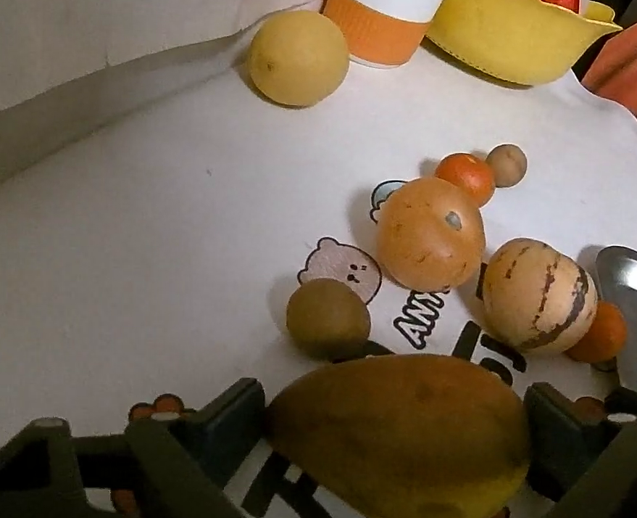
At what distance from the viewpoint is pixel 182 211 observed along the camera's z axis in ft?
0.724

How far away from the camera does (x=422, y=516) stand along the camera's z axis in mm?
123

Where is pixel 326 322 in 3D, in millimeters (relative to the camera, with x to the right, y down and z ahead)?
(3, 21, 181)

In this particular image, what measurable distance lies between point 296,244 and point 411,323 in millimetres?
59

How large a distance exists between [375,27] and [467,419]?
1.026ft

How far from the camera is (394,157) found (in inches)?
12.05

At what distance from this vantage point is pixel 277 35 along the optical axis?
273 millimetres

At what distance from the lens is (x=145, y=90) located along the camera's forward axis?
0.829 feet

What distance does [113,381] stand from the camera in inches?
6.28

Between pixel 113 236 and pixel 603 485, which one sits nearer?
pixel 603 485

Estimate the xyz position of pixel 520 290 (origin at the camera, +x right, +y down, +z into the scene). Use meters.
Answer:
(0.080, 0.013, 0.202)

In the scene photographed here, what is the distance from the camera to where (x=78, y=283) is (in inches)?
7.05

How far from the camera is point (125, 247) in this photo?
0.198 meters

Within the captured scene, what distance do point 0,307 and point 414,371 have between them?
137mm

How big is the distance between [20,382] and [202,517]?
0.356ft

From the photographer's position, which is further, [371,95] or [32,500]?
[371,95]

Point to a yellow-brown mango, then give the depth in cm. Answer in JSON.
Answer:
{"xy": [400, 448], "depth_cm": 12.3}

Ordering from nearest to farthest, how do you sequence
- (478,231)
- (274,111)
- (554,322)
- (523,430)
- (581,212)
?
(523,430) → (554,322) → (478,231) → (274,111) → (581,212)
